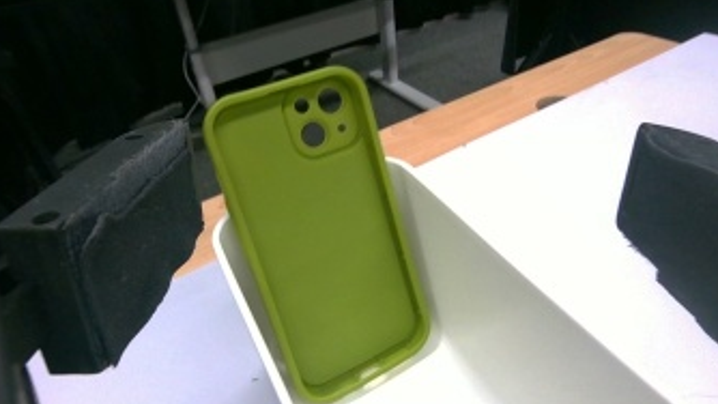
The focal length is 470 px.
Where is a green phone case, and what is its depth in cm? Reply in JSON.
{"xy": [291, 138], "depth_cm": 21.7}
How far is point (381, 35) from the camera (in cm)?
186.6
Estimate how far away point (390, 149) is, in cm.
45.6
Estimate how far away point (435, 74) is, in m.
2.058
